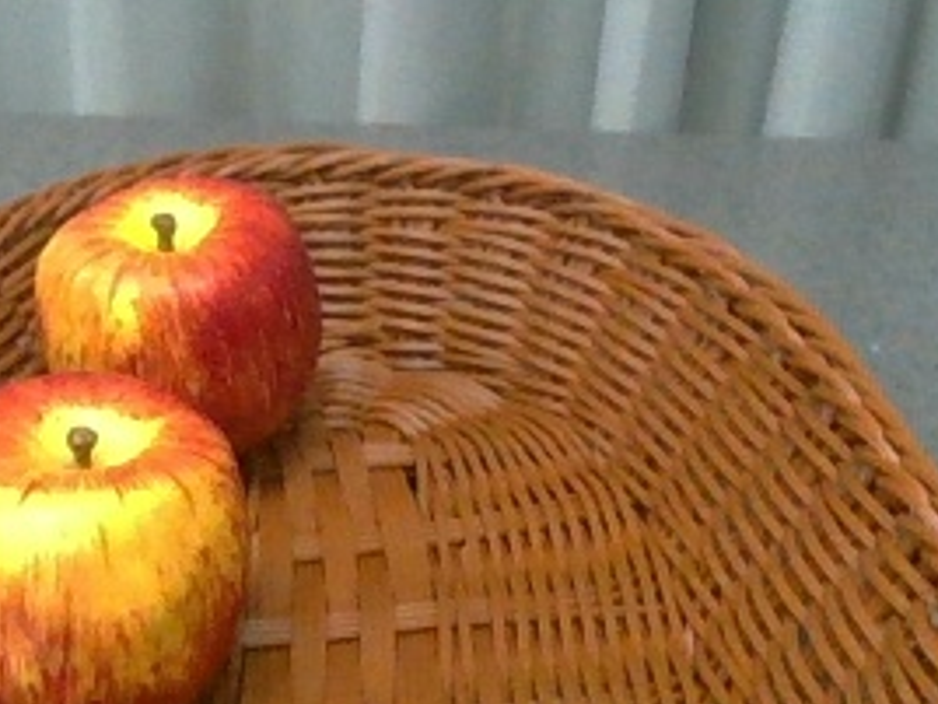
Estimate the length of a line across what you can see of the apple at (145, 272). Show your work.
True size ≈ 7.1 cm
Endpoints: (53, 232), (316, 348)
Size in the image = √((316 - 53)² + (348 - 232)²) = 287 px
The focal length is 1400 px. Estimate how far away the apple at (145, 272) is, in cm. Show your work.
Distance from the camera = focal length × true size / size in the image = 1400 × 7.1 / 287 = 34.6 cm
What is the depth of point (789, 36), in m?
0.63
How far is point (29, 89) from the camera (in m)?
0.67
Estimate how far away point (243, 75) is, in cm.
67.6
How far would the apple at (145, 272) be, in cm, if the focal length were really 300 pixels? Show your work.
Distance from the camera = focal length × true size / size in the image = 300 × 7.1 / 287 = 7.4 cm
